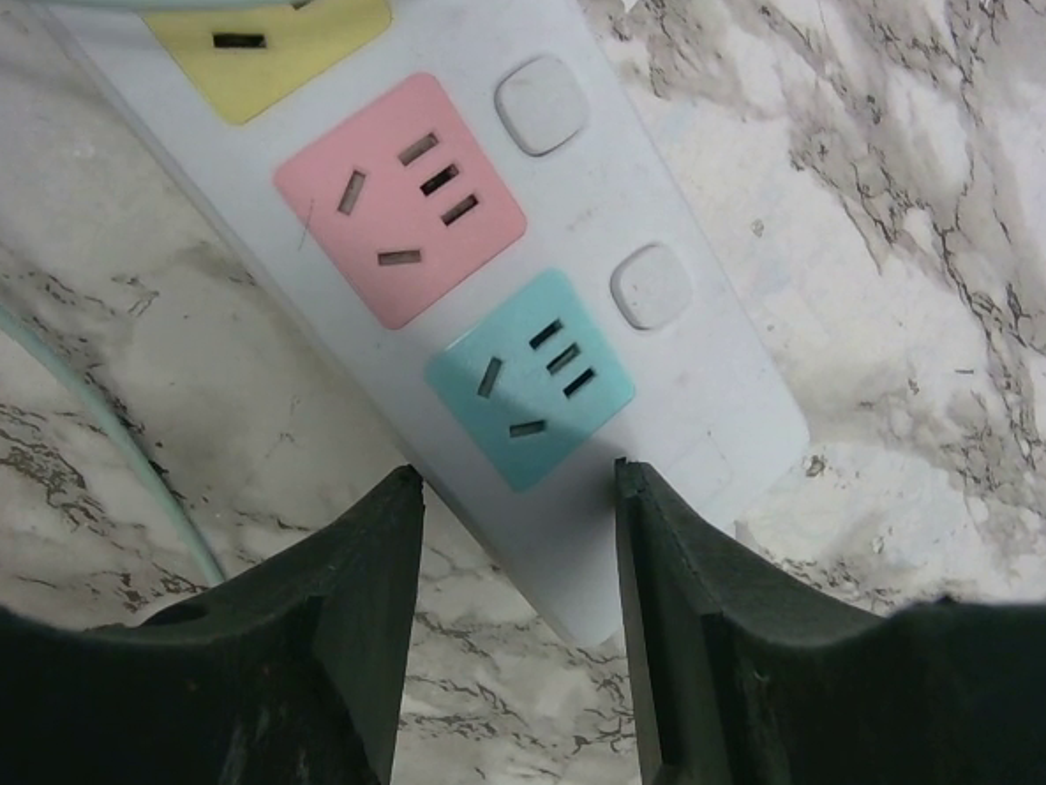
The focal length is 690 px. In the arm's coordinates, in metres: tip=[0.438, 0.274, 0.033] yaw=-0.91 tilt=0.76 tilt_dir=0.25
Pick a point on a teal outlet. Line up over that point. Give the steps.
Teal outlet: pixel (533, 380)
Going straight down, the gripper lands at: (528, 480)
Gap right in the picture ≈ -0.001 m
Gap up in the picture ≈ 0.023 m
Picture right, in the arm's axes = (cos(yaw), sin(yaw)) = (cos(-0.91), sin(-0.91)) = (0.614, -0.790)
Picture up, in the arm's axes = (-sin(yaw), cos(yaw)) = (0.790, 0.614)
Move = gap right × picture right + gap up × picture up = -0.001 × (0.614, -0.790) + 0.023 × (0.790, 0.614) = (0.018, 0.015) m
New position = tip + move = (0.438, 0.274) + (0.018, 0.015) = (0.456, 0.289) m
Length of the move = √(0.018² + 0.015²) = 0.023 m
Lined up already (within 0.02 m)? 0.023 ≥ 0.02, so no
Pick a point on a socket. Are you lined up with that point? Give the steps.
Socket: pixel (399, 194)
Going straight down, the gripper lands at: (528, 480)
Gap right in the picture ≈ -0.026 m
Gap up in the picture ≈ 0.058 m
Picture right, in the arm's axes = (cos(yaw), sin(yaw)) = (cos(-0.91), sin(-0.91)) = (0.614, -0.790)
Picture up, in the arm's axes = (-sin(yaw), cos(yaw)) = (0.790, 0.614)
Move = gap right × picture right + gap up × picture up = -0.026 × (0.614, -0.790) + 0.058 × (0.790, 0.614) = (0.030, 0.056) m
New position = tip + move = (0.438, 0.274) + (0.030, 0.056) = (0.468, 0.330) m
Length of the move = √(0.030² + 0.056²) = 0.064 m
Lined up (within 0.02 m)? 0.064 ≥ 0.02, so no
